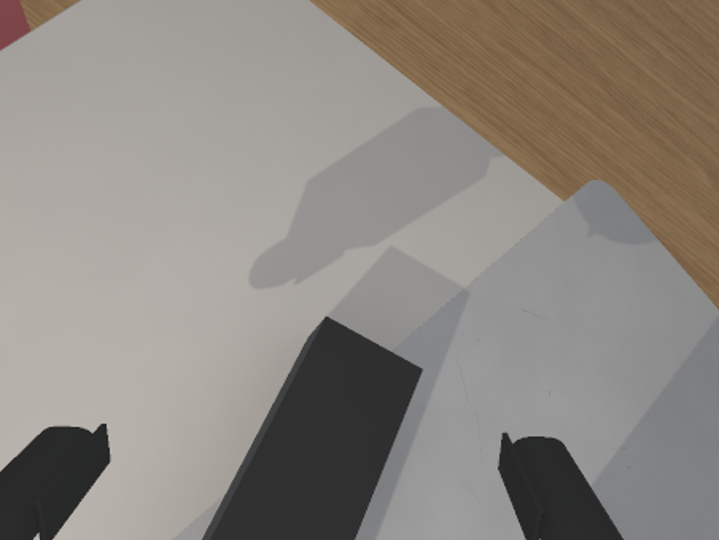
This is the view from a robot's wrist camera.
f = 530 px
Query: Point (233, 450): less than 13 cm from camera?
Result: No.
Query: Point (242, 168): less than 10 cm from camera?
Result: No.
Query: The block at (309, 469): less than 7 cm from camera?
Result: No.
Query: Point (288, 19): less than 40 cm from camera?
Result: Yes.
